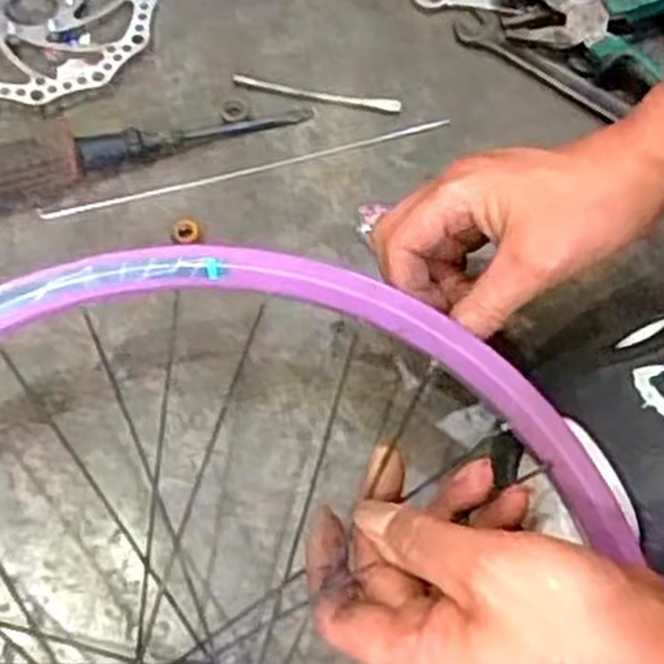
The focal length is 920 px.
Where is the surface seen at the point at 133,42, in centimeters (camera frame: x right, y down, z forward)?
(-12.5, -18.2, 57.3)

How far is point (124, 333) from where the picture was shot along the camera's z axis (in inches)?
20.45

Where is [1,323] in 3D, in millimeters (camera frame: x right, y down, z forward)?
(-148, -4, 420)

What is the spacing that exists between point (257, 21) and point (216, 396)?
251 millimetres

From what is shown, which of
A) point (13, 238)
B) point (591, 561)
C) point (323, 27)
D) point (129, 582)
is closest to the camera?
point (591, 561)

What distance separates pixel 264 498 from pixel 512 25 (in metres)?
0.336

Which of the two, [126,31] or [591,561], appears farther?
[126,31]

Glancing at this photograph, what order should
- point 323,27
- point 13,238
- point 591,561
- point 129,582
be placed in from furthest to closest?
1. point 323,27
2. point 13,238
3. point 129,582
4. point 591,561

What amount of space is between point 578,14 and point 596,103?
60mm

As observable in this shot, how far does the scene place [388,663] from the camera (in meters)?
0.366

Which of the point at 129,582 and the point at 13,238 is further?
the point at 13,238

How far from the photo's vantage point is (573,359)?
0.483 m

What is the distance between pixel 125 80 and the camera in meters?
0.571

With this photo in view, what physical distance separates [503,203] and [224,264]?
0.131 meters

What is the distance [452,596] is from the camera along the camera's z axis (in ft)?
1.185

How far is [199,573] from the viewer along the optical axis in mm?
483

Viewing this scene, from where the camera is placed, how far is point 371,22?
0.591 meters

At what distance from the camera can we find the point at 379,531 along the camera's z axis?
389 millimetres

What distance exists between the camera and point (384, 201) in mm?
552

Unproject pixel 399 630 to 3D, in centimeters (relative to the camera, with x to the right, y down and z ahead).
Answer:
(2.6, 11.5, 36.8)

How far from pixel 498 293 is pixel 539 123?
0.184 m

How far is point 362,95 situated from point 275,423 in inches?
8.48
